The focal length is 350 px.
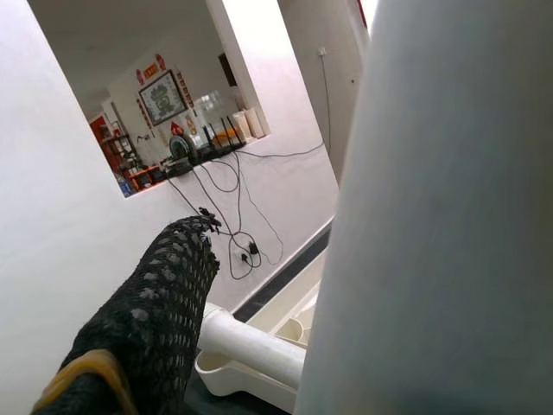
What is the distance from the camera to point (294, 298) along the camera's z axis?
42.4 cm

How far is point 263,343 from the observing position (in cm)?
35.3

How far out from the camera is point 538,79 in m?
0.132

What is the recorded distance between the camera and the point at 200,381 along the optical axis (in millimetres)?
380

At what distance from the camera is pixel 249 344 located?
14.09 inches

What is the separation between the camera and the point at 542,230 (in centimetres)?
13.2

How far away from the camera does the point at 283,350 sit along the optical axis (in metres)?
0.339

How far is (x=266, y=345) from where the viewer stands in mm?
351
